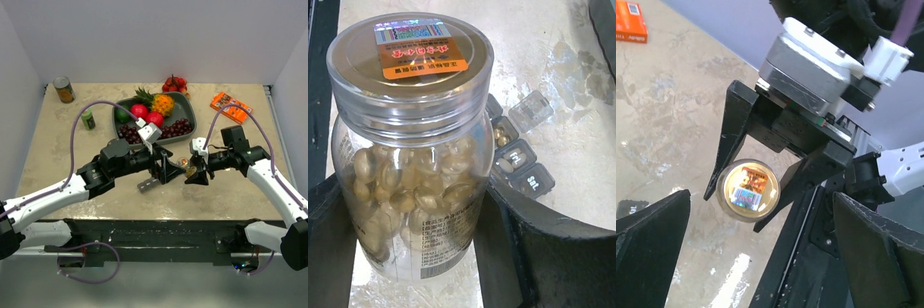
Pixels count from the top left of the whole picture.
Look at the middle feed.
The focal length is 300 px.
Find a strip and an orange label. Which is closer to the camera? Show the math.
Strip: pixel (520, 158), depth ≈ 29.2 cm
Orange label: pixel (411, 43), depth ≈ 7.0 cm
Compare the depths: 7.0 < 29.2
Closer: orange label
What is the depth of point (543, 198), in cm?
30.1
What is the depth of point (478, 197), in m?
0.097
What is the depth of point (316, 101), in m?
0.344
